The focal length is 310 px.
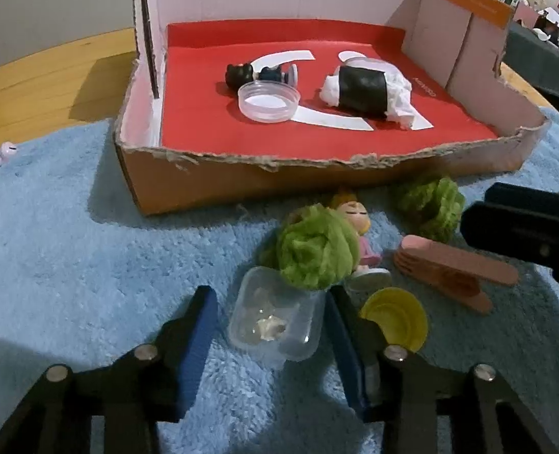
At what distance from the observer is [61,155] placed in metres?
0.17

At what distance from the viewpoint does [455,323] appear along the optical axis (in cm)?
12.8

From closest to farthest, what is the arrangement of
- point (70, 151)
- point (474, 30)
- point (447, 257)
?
1. point (447, 257)
2. point (70, 151)
3. point (474, 30)

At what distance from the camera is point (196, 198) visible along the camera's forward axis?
0.14 metres

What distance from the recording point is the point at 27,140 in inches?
6.80

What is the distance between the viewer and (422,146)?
0.629 ft

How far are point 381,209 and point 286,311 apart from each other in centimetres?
8.3

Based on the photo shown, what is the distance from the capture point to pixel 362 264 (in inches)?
5.19

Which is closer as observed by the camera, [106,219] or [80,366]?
[80,366]

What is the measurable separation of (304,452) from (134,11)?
228 mm

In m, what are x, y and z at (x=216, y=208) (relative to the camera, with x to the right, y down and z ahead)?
(-0.031, -0.009, 0.151)

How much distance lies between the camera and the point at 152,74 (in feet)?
0.63

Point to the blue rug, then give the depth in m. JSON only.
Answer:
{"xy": [66, 269], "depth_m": 0.124}

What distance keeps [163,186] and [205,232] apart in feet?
0.10

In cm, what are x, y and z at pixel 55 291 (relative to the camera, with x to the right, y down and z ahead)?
(-10.5, 3.1, 11.7)

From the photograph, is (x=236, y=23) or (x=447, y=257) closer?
(x=447, y=257)

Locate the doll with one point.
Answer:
[359, 228]

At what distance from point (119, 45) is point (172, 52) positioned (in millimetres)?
108

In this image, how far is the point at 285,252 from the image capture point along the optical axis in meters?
0.11
